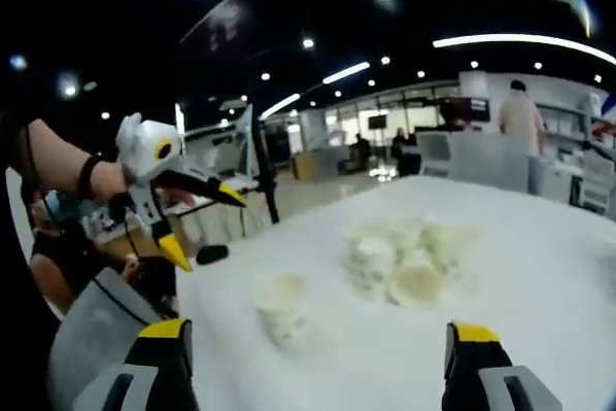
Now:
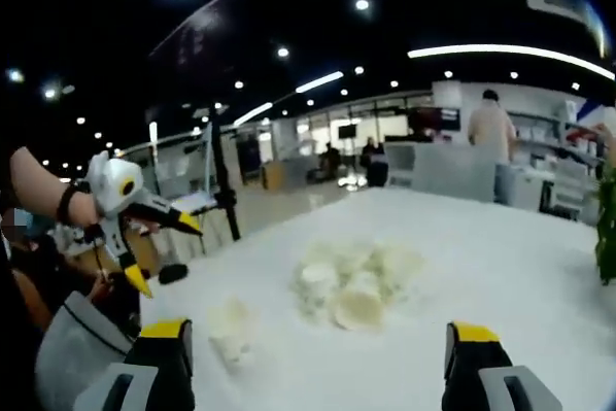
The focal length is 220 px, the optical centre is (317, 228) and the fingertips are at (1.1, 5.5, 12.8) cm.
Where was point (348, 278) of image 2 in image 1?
[402, 255]
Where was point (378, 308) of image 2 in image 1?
[435, 284]
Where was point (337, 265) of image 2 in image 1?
[392, 240]
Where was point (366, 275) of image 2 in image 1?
[420, 252]
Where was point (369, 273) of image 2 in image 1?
[422, 250]
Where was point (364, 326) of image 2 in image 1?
[418, 302]
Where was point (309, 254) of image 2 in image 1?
[359, 232]
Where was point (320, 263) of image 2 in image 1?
[375, 237]
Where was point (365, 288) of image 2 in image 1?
[422, 262]
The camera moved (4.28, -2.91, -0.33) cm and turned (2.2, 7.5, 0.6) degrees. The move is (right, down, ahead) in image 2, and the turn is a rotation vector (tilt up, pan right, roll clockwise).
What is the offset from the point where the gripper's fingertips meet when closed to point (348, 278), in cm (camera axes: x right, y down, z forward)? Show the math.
In image 1: (402, 255)
Lens distortion: too large to triangulate
Depth by eye ≈ 34.6 cm
Right of the camera ≈ 5.1 cm
Down from the camera ≈ 8.1 cm
Offset = (right, down, depth) - fingertips = (5.1, 8.1, 34.6) - (1.1, 5.5, 12.8) = (4.0, 2.6, 21.8) cm
Would the fingertips close on that exact spot? no
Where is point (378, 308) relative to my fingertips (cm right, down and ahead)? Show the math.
In image 1: (435, 284)
Lens distortion: too large to triangulate
Depth by eye ≈ 28.6 cm
Right of the camera ≈ 8.6 cm
Down from the camera ≈ 11.3 cm
Offset = (right, down, depth) - fingertips = (8.6, 11.3, 28.6) - (1.1, 5.5, 12.8) = (7.5, 5.8, 15.8) cm
Would the fingertips close on that exact spot? no
